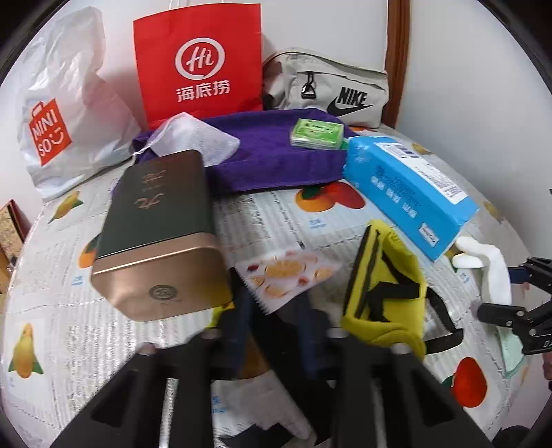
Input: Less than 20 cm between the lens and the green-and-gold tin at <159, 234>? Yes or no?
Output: yes
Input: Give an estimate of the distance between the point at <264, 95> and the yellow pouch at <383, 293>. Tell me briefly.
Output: The distance is about 43.9 cm.
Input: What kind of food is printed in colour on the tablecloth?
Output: Fruit
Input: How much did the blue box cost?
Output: I can't tell its price from the photo.
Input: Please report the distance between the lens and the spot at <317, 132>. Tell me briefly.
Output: 28.0 cm.
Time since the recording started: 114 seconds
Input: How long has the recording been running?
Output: 114 seconds
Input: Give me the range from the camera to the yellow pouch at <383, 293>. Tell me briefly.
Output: That's 11.7 cm.
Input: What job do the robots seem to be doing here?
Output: Sorting or tidying items on a table
